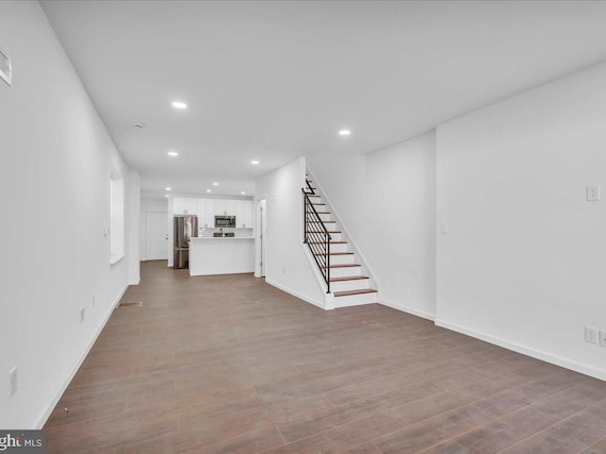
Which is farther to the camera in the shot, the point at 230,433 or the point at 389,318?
the point at 389,318

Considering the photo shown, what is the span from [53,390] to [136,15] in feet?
8.16

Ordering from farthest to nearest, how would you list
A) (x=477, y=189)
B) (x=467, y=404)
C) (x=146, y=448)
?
(x=477, y=189) > (x=467, y=404) > (x=146, y=448)

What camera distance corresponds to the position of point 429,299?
14.3 feet

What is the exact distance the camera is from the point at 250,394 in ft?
7.71

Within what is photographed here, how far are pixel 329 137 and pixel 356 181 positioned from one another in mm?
1590

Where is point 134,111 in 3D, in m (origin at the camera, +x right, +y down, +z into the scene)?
(-1.82, -1.26, 3.53)

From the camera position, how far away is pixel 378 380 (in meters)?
2.55

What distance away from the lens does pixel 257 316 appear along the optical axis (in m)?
4.52

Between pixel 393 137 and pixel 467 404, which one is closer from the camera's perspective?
pixel 467 404

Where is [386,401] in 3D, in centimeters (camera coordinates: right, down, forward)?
(59, 123, 223)

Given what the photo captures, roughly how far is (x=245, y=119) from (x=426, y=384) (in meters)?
3.28

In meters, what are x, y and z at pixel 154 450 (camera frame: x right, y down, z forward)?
(-0.80, 1.21, 1.76)

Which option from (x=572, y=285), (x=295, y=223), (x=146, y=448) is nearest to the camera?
(x=146, y=448)

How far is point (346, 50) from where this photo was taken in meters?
2.32

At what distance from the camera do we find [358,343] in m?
3.37

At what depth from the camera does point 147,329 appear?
13.0 feet

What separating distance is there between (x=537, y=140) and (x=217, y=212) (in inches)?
399

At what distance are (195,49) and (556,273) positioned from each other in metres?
3.50

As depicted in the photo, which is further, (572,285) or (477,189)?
(477,189)

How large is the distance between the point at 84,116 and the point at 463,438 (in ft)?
12.7

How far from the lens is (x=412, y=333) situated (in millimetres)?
3711

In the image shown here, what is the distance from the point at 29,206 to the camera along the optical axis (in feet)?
5.86
